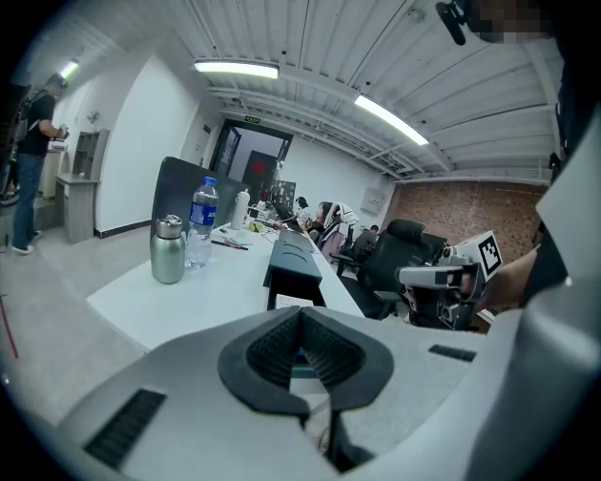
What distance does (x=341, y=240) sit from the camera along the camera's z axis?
1733 millimetres

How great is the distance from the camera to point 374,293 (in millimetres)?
723

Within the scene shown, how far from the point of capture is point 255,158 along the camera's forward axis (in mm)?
3378

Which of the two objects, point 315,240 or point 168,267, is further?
point 315,240

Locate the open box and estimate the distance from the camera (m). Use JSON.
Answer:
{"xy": [291, 260], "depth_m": 0.428}

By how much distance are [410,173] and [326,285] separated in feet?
13.772

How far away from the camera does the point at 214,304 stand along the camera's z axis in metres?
0.249

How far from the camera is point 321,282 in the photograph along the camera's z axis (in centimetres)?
49.8

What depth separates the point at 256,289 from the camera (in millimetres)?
347

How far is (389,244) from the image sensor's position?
112.7cm

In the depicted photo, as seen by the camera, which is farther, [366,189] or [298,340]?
[366,189]

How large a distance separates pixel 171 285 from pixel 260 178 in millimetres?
3823

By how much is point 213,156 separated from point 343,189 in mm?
3485

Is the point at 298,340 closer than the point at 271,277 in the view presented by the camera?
Yes

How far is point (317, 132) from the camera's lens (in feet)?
9.237

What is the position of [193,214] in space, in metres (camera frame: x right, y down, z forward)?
(-0.252, -0.061, 0.289)

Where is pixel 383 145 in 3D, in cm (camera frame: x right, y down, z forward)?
(170.8, -195.6, 240.8)

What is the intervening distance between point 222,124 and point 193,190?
3.983 metres
